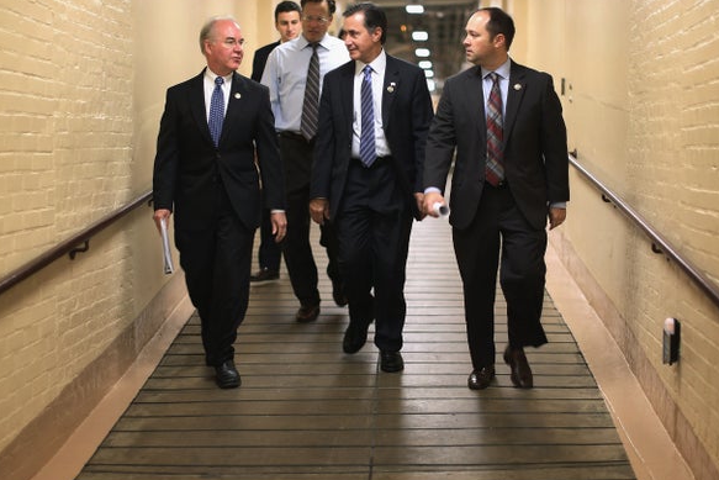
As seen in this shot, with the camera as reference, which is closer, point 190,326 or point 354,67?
point 354,67

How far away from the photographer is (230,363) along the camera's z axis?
461 centimetres

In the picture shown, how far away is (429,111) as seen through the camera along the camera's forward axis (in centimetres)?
457

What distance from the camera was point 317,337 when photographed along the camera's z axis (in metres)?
5.27

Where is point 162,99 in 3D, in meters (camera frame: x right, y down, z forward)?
(-1.07, -0.76, 5.67)

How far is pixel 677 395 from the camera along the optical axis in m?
3.77

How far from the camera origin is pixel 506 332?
5348 millimetres

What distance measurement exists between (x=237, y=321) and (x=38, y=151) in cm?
123

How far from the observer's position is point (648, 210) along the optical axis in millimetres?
4273

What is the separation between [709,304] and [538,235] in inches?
36.4

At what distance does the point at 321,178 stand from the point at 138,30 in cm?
123

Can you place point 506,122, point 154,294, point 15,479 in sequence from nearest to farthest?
point 15,479 → point 506,122 → point 154,294

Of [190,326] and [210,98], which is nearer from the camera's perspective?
[210,98]

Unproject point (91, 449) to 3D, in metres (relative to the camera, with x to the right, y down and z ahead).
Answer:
(-1.01, 0.79, 3.95)

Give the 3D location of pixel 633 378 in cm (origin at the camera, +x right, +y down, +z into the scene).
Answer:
(117, 59, 448)

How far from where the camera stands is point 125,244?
484 cm

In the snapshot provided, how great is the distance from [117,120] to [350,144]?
3.47 ft

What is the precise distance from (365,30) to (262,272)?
7.76ft

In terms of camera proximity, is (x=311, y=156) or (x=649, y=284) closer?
(x=649, y=284)

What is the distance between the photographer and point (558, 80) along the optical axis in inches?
296

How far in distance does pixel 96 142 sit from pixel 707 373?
8.48 feet

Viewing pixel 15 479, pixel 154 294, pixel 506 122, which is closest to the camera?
pixel 15 479

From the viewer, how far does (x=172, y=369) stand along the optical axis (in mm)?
4857
